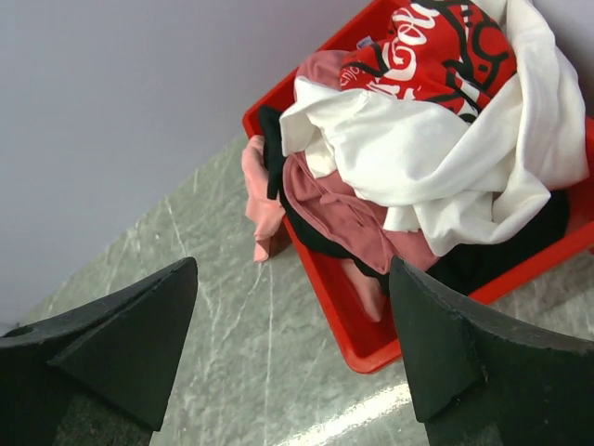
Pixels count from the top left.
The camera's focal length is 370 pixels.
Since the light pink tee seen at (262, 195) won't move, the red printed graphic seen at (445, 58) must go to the left in the image to meet it.
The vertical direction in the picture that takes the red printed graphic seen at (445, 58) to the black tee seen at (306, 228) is down.
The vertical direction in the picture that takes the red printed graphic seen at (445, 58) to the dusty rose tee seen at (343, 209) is down.
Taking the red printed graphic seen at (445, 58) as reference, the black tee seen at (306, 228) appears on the left side in the photo.
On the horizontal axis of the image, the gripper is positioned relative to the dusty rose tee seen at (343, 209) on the left.
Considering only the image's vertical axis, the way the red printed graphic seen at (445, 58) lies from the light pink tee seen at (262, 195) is up.
